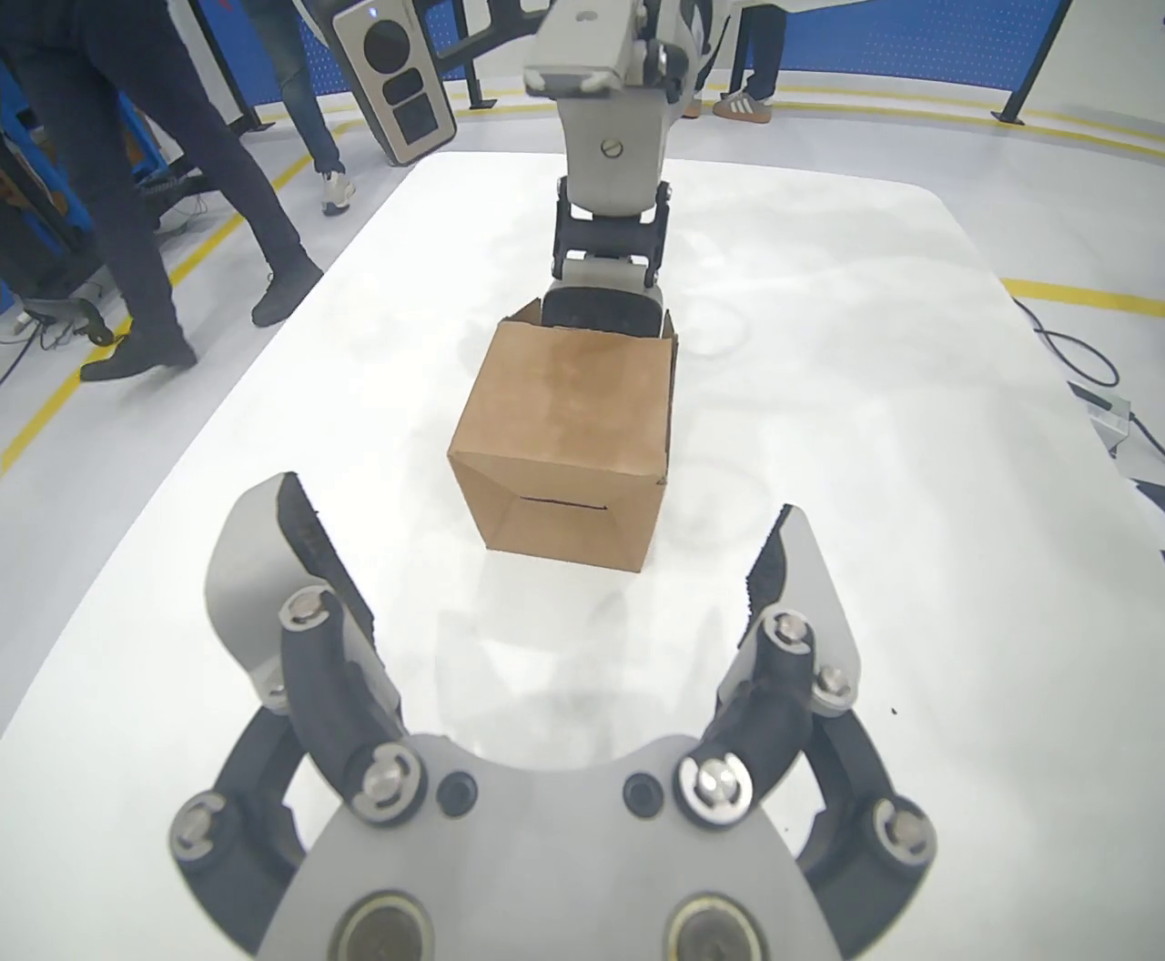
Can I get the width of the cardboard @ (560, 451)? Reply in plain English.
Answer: Around 81 mm across.
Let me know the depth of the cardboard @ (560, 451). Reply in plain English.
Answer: I'd estimate 161 mm.
